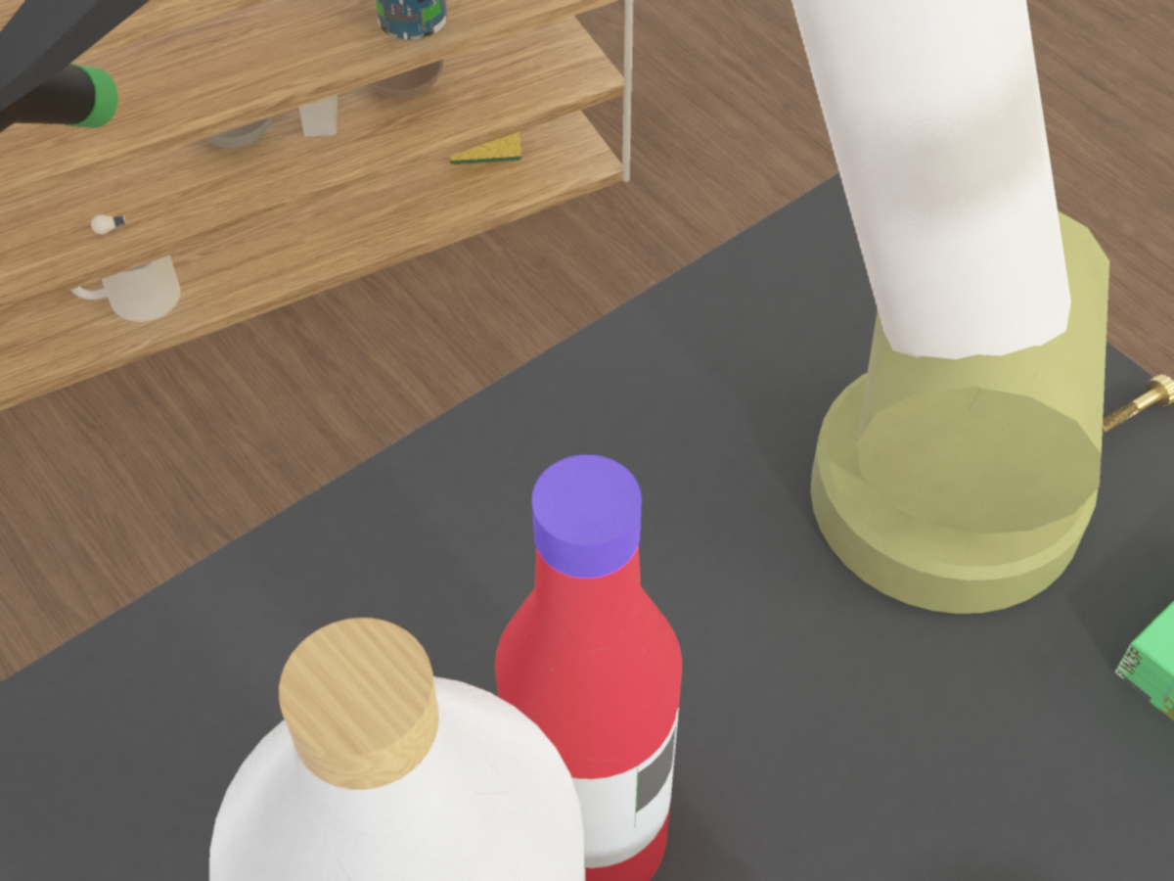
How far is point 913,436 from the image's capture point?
596 mm

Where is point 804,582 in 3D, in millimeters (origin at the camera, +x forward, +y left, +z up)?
(682, -95, -62)

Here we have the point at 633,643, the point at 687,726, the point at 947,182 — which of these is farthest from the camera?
the point at 687,726

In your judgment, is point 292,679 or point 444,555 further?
point 444,555

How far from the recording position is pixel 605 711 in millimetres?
477

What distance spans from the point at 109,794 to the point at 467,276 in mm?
1256

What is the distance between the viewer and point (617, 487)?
431 millimetres

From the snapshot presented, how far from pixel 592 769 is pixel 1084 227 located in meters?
0.302

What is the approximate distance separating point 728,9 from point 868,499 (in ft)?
5.197

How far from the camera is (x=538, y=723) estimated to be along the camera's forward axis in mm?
486

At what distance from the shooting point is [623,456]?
0.723 metres

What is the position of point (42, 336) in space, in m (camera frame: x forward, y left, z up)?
(1.762, 0.614, 0.118)

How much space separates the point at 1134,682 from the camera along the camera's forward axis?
64.6 cm

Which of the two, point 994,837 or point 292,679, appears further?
point 994,837

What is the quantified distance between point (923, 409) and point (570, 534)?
0.209 metres

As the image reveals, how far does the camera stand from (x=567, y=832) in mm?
363

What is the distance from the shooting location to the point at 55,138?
1.557 m
